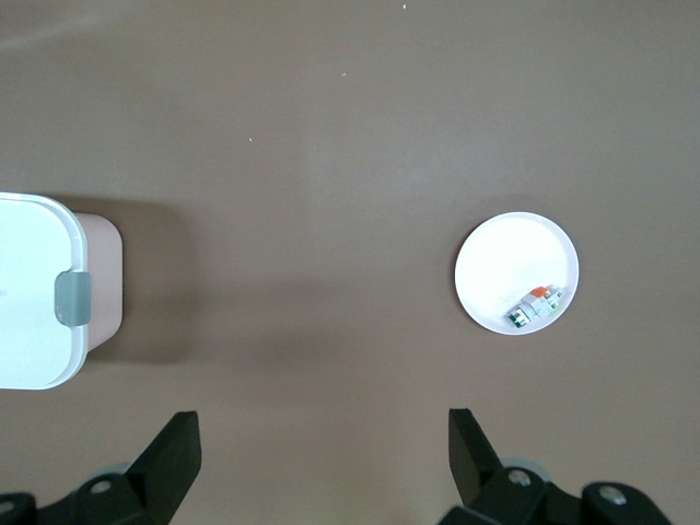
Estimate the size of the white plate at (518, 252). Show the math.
Real size ≈ 18.6 cm
Opposite edges: (455, 273), (578, 273)
Size in pixels = 578 - 455 = 123 px
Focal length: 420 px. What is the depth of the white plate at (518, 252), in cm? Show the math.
Distance from the camera = focal length * real size / size in pixels = 420 * 18.6 / 123 = 63.5 cm
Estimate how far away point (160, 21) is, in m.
0.610
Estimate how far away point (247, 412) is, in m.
0.675
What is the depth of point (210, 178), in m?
0.635
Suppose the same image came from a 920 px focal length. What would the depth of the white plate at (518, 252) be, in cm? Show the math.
Distance from the camera = focal length * real size / size in pixels = 920 * 18.6 / 123 = 139.1 cm
